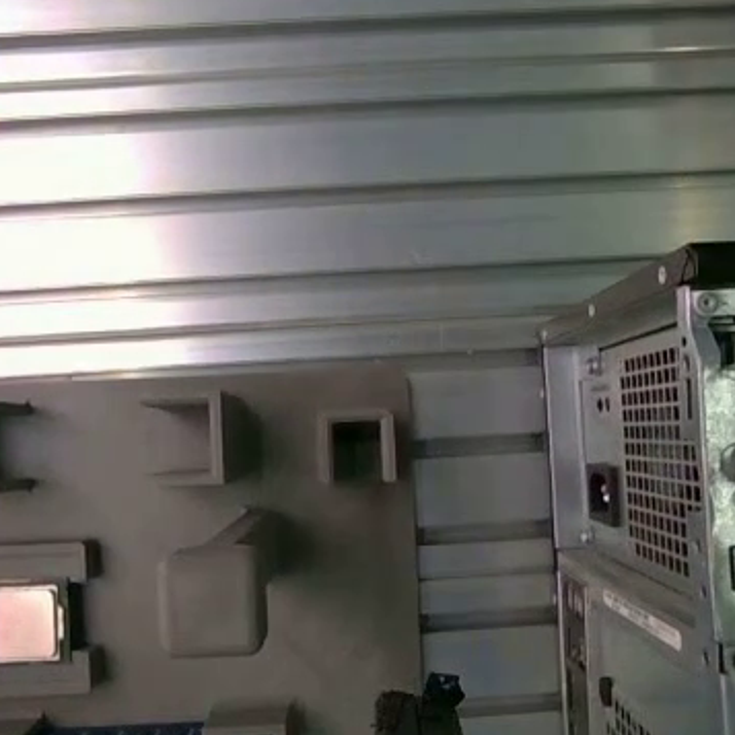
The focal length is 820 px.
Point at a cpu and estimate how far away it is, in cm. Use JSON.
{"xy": [23, 620], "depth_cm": 35.2}
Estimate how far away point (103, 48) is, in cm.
38.1
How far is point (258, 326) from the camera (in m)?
0.378
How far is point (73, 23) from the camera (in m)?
0.381
